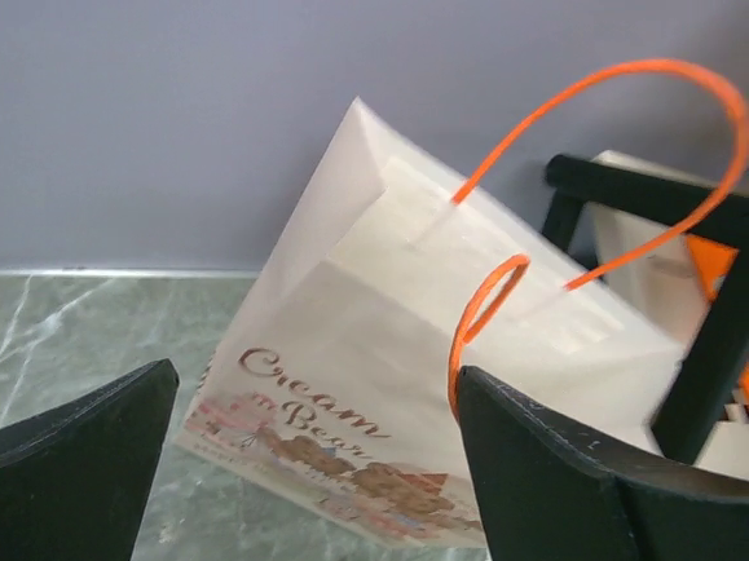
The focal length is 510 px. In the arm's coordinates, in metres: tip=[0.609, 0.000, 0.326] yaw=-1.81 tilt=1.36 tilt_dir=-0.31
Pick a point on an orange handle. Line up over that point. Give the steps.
Orange handle: pixel (692, 71)
Where the gripper would land: (204, 495)
Error right in the image ≈ 0.237 m
Error up in the image ≈ 0.230 m
Image right, in the arm's axes = (cos(yaw), sin(yaw)) = (cos(-1.81), sin(-1.81)) = (-0.237, -0.972)
Image up, in the arm's axes = (-sin(yaw), cos(yaw)) = (0.972, -0.237)
Move = error right × image right + error up × image up = 0.237 × (-0.237, -0.972) + 0.230 × (0.972, -0.237) = (0.167, -0.285) m
Target = tip + move = (0.609, 0.000) + (0.167, -0.285) = (0.776, -0.285) m
Length of the move = √(0.167² + (-0.285)²) = 0.330 m
Lined up before moving (within 0.02 m)? 0.330 ≥ 0.02, so no
